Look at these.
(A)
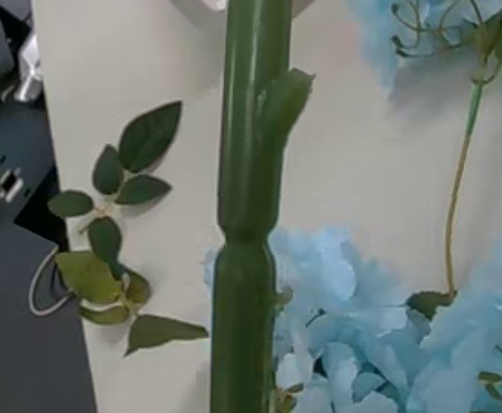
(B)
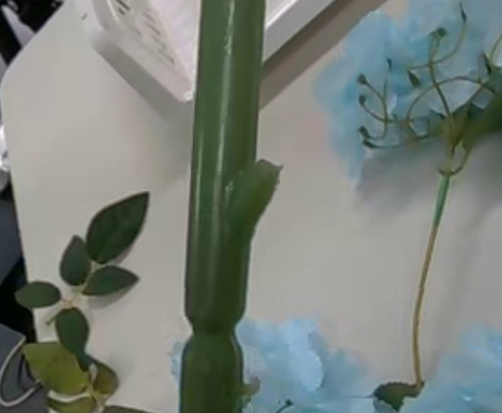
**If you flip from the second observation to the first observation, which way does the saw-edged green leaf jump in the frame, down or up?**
up

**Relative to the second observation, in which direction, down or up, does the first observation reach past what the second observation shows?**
down

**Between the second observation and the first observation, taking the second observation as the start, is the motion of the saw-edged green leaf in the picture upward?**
yes

